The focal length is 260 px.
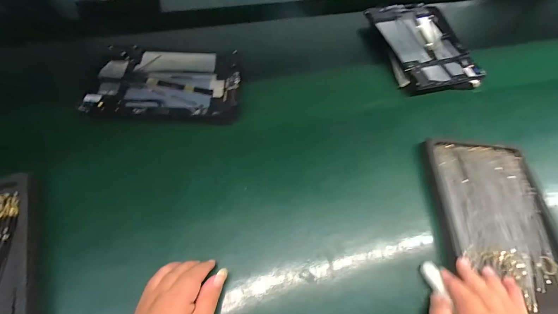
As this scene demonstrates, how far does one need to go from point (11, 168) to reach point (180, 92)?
0.775 feet

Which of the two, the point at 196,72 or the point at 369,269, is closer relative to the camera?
the point at 369,269

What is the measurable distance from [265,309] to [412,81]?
45.2 cm

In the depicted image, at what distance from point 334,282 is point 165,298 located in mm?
192

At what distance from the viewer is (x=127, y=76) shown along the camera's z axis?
0.45m

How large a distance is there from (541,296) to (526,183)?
0.504ft

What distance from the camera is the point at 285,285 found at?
1.058 ft

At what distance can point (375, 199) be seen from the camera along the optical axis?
0.39 metres

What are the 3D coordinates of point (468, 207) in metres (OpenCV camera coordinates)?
(0.267, 0.071, 0.372)

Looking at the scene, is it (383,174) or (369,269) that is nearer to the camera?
(369,269)

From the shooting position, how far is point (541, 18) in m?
1.20

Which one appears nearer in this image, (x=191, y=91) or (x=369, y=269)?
(x=369, y=269)

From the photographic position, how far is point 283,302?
0.31 meters

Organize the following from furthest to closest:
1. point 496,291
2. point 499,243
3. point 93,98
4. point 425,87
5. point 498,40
point 498,40 > point 425,87 > point 93,98 > point 499,243 > point 496,291

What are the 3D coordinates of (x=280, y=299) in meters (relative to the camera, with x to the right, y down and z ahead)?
(0.002, 0.170, 0.316)

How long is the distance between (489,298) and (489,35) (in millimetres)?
1544

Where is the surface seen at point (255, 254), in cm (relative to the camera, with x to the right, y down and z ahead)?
(-3.0, 12.8, 34.8)

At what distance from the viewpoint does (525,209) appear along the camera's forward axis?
37.3 cm

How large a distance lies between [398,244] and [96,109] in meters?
0.49

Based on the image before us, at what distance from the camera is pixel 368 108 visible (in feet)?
1.65

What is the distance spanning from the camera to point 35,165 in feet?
1.25

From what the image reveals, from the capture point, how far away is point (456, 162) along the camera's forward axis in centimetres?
40.6

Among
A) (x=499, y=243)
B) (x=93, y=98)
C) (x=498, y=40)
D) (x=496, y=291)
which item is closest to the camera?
(x=496, y=291)
